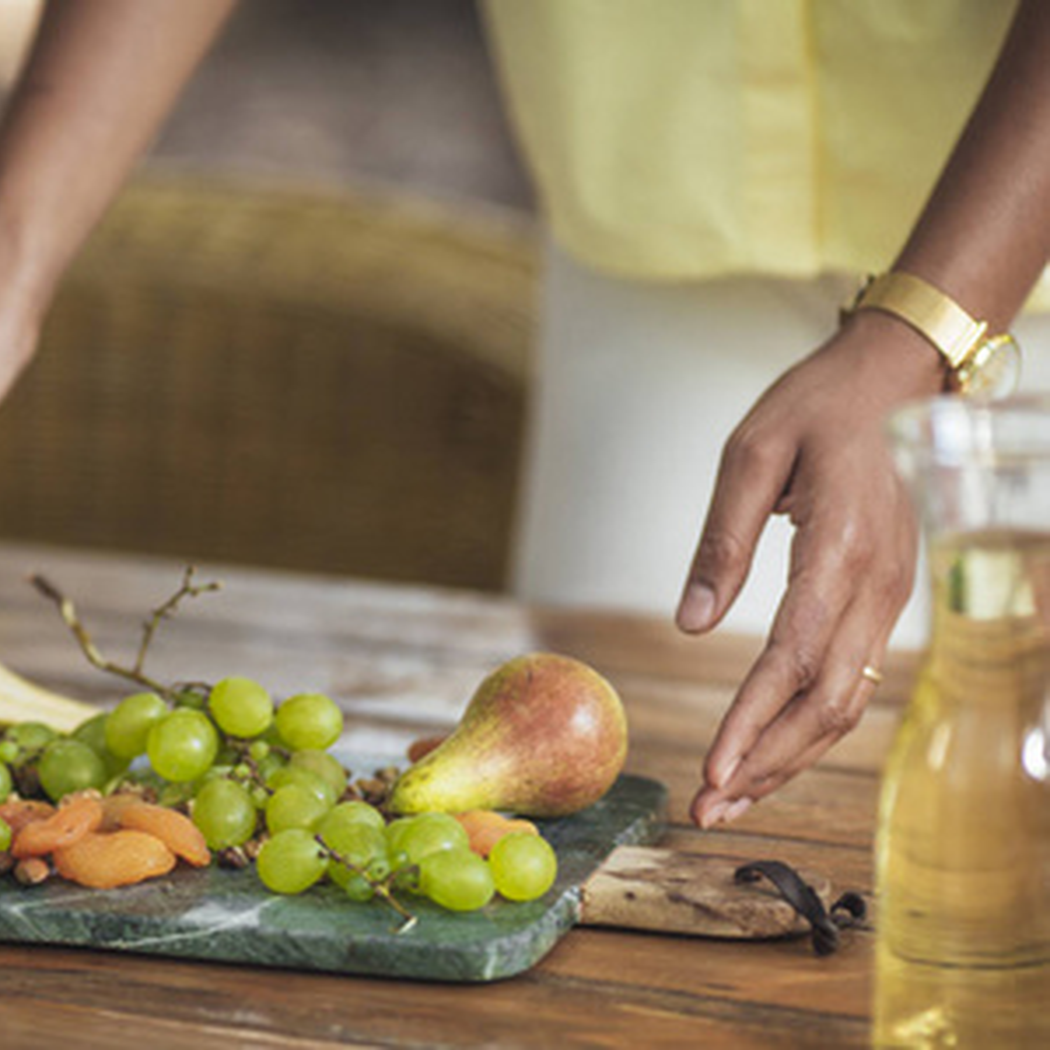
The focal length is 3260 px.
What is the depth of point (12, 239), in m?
1.454
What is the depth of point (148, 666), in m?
1.454
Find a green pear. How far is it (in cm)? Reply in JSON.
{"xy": [526, 743], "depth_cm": 118.3}
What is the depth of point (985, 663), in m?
0.952
